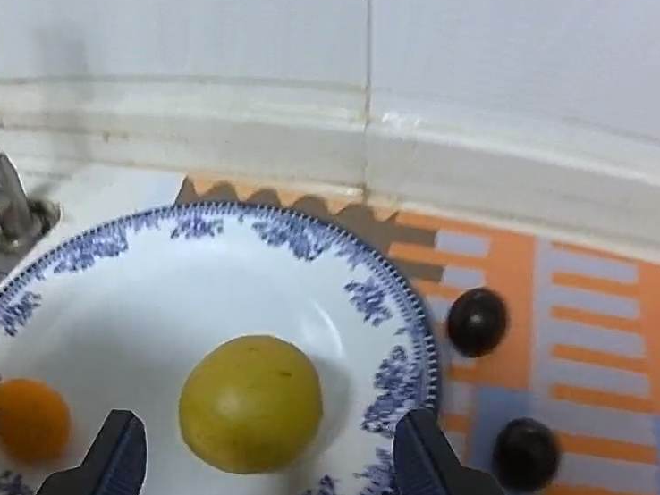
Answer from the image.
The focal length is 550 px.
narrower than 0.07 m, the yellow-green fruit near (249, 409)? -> yep
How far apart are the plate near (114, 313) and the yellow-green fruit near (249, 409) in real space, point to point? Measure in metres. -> 0.119
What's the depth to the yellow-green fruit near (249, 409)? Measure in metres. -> 0.168
